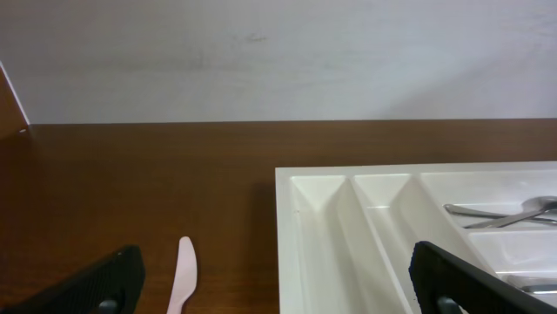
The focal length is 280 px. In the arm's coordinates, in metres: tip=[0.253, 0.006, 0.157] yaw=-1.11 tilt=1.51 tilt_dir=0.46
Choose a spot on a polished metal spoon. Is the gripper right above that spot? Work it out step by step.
Polished metal spoon: at (540, 204)
Spot straight below the gripper: below the image
Error right in the image ≈ 0.348 m
Error up in the image ≈ 0.228 m
Image right, in the arm's axes = (cos(yaw), sin(yaw)) = (cos(-1.11), sin(-1.11)) = (0.445, -0.896)
Image up, in the arm's axes = (-sin(yaw), cos(yaw)) = (0.896, 0.445)
Move = error right * image right + error up * image up = 0.348 * (0.445, -0.896) + 0.228 * (0.896, 0.445) = (0.359, -0.210) m
Goal = tip + move = (0.253, 0.006) + (0.359, -0.210) = (0.612, -0.204) m
Distance to move = sqrt(0.359^2 + (-0.210)^2) = 0.416 m
Lined up (within 0.02 m)? 0.416 >= 0.02, so no
